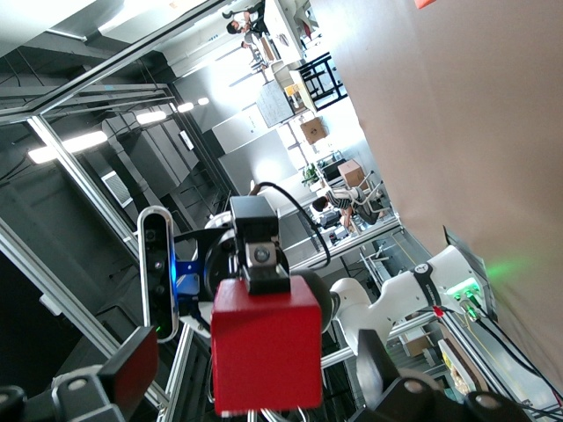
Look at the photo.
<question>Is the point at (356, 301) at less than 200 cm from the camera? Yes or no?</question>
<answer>Yes.</answer>
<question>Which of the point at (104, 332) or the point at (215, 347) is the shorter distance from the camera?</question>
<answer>The point at (215, 347).</answer>
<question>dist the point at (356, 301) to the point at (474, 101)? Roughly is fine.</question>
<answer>59 cm.</answer>
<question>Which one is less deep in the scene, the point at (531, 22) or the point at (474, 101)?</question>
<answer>The point at (531, 22).</answer>
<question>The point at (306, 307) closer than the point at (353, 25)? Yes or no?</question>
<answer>Yes.</answer>
